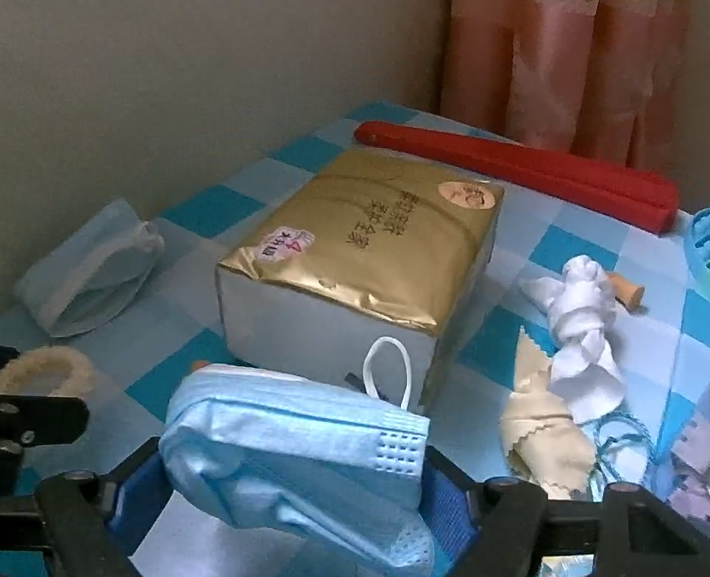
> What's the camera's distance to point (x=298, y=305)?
Its depth is about 209 millimeters.
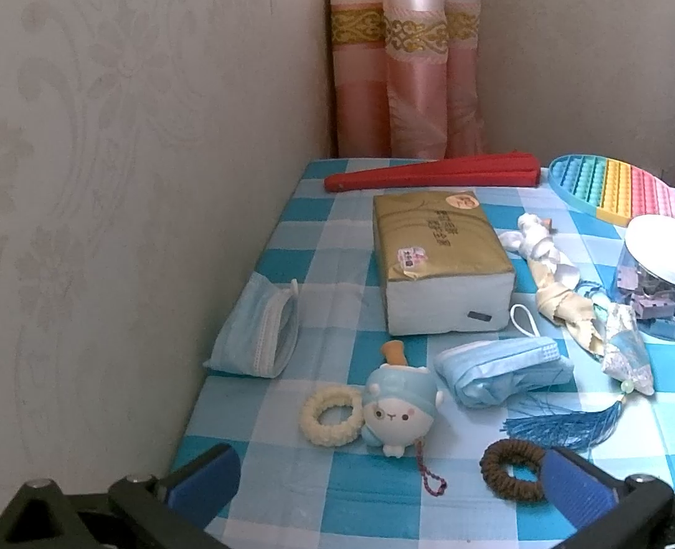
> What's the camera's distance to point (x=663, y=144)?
Its depth is about 1083 millimeters.
